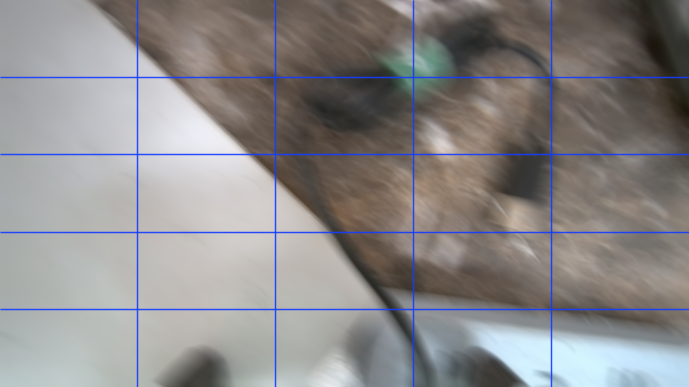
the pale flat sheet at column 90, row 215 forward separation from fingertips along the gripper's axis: 0.6 inches.
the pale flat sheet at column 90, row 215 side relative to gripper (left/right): Left.
